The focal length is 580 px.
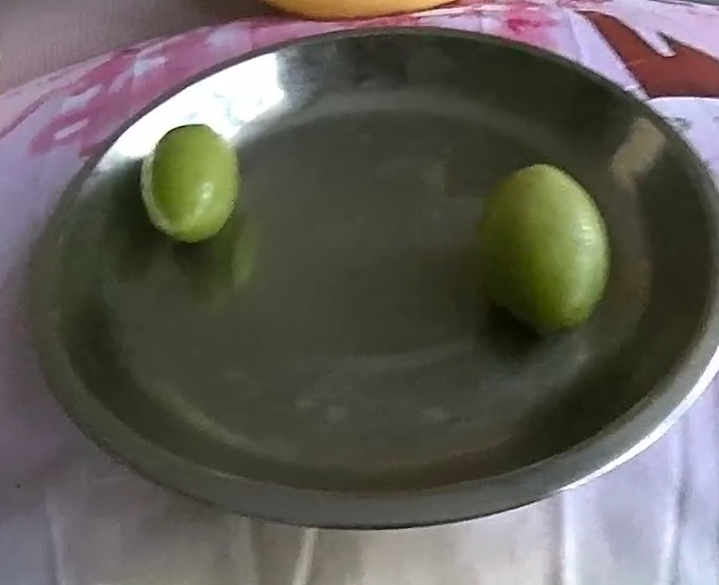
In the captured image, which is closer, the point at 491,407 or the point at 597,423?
the point at 597,423

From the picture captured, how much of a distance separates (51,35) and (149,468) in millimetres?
462

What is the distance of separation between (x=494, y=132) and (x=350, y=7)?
15.8cm

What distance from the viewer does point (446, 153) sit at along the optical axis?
0.807 feet

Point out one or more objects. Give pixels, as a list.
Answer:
- round steel plate [190, 455]

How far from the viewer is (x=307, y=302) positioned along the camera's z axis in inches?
7.80

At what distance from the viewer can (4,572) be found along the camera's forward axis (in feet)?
0.467

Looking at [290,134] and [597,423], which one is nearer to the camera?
[597,423]

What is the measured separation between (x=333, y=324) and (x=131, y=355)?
0.068 metres

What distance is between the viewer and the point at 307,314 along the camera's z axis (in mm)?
195

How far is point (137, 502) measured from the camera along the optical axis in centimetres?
15.5

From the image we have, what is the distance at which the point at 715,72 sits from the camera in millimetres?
298

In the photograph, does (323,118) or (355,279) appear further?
(323,118)

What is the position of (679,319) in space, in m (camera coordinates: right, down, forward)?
(0.096, 0.004, 0.157)

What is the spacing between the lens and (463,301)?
7.61 inches

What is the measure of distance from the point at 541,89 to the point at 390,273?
0.119m

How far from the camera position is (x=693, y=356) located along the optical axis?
0.437ft

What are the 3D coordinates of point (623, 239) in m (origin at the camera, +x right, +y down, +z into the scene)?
(0.097, -0.023, 0.202)
